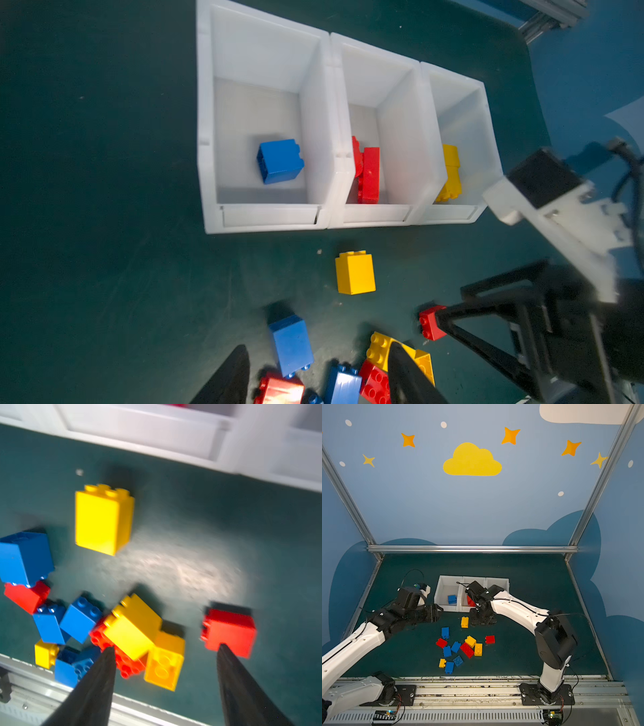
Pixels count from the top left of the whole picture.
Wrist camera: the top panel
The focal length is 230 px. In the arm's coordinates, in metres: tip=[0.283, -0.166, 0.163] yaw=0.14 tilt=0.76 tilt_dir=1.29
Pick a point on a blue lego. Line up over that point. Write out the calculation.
Blue lego: pixel (279, 161)
Going straight down, the gripper lands at: (263, 300)
Offset right in the image: about 0.005 m
Offset up in the image: about 0.131 m
Image right, in the arm's axes = (cos(yaw), sin(yaw)) = (cos(0.14), sin(0.14)) = (0.990, 0.140)
Image up, in the arm's axes = (-sin(yaw), cos(yaw)) = (-0.140, 0.990)
Move = offset right * image right + offset up * image up = 0.005 * (0.990, 0.140) + 0.131 * (-0.140, 0.990) = (-0.013, 0.130) m
New position = tip + move = (0.283, -0.166) + (-0.013, 0.130) = (0.270, -0.036) m
Distance to move = sqrt((-0.013)^2 + 0.130^2) = 0.131 m
Already lined up (within 0.02 m)? 0.131 >= 0.02, so no
